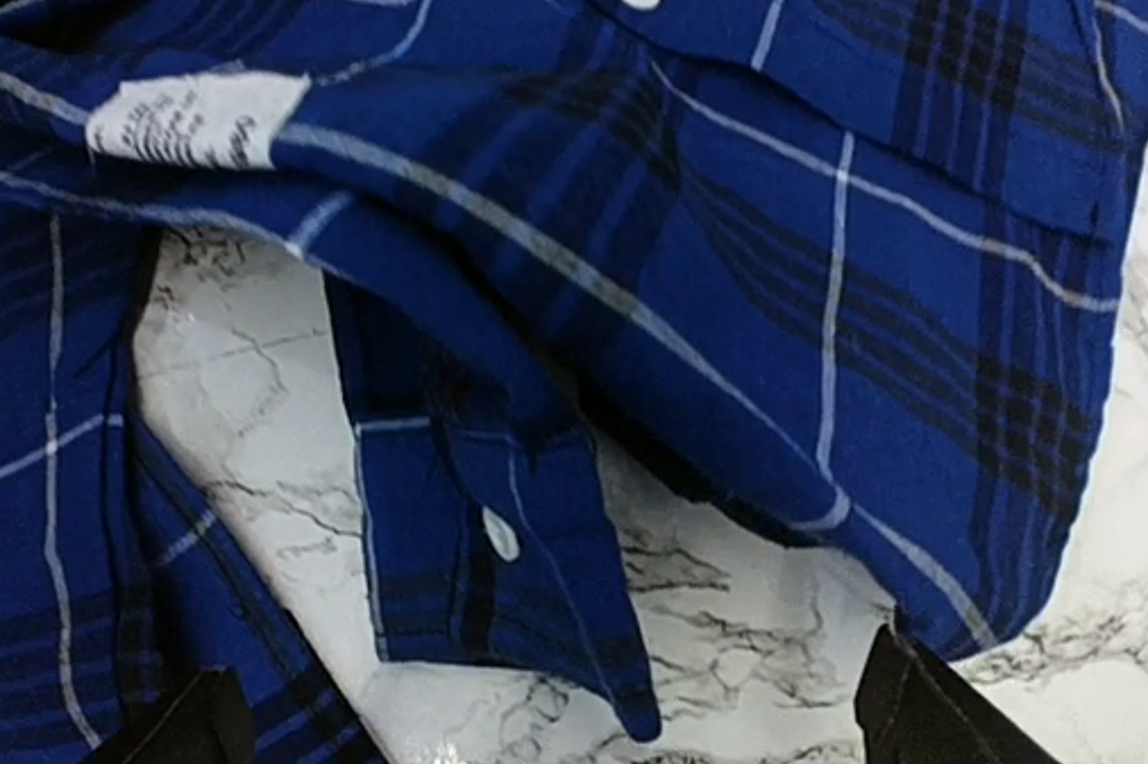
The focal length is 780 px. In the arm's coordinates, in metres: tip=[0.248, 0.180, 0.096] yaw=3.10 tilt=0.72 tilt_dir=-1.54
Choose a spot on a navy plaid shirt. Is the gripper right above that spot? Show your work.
Navy plaid shirt: pixel (718, 100)
Where the gripper would land: (552, 651)
Gap right in the picture: about 0.046 m
Gap up in the picture: about 0.133 m
Picture right, in the arm's axes = (cos(yaw), sin(yaw)) = (cos(3.10), sin(3.10)) = (-0.999, 0.042)
Picture up, in the arm's axes = (-sin(yaw), cos(yaw)) = (-0.042, -0.999)
Move = gap right * picture right + gap up * picture up = 0.046 * (-0.999, 0.042) + 0.133 * (-0.042, -0.999) = (-0.052, -0.131) m
New position = tip + move = (0.248, 0.180) + (-0.052, -0.131) = (0.196, 0.049) m
Length of the move = sqrt((-0.052)^2 + (-0.131)^2) = 0.141 m
Lined up (within 0.02 m)? 0.141 >= 0.02, so no
